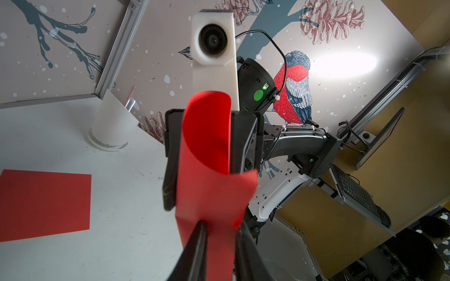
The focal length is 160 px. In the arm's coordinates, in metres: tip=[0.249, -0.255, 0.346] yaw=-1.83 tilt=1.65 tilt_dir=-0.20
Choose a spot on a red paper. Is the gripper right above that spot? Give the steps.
Red paper: pixel (44, 200)
Spot straight below the gripper: below the picture
Error right in the picture ≈ -0.224 m
Error up in the picture ≈ 0.191 m
Picture right, in the arm's axes = (cos(yaw), sin(yaw)) = (cos(-1.83), sin(-1.83)) = (-0.256, -0.967)
Picture up, in the arm's axes = (-sin(yaw), cos(yaw)) = (0.967, -0.256)
Move = error right × picture right + error up × picture up = -0.224 × (-0.256, -0.967) + 0.191 × (0.967, -0.256) = (0.242, 0.168) m
Target = tip + move = (0.249, -0.255) + (0.242, 0.168) = (0.491, -0.087) m
Distance to move = √(0.242² + 0.168²) = 0.295 m
Lined up (within 0.02 m)? 0.295 ≥ 0.02, so no
